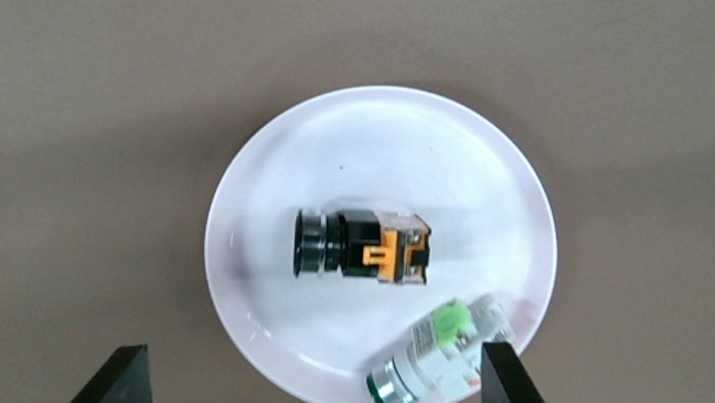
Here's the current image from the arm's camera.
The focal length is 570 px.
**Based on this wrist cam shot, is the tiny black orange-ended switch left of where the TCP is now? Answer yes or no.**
no

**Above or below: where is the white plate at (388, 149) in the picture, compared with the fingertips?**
above

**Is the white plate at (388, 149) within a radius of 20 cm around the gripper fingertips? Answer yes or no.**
yes

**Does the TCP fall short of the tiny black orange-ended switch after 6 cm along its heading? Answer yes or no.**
yes

